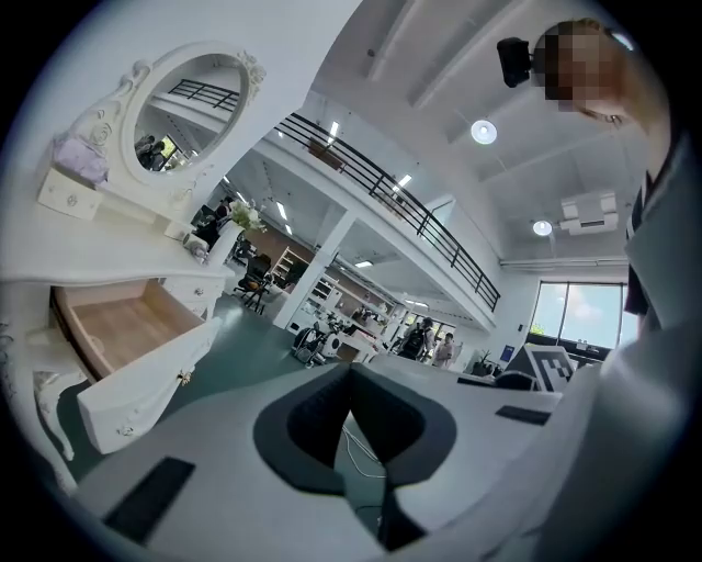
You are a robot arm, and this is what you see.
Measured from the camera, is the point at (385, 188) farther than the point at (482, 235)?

No.

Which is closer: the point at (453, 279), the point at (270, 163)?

The point at (270, 163).

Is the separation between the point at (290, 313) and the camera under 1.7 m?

No.

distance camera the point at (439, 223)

Around 3.47 m.

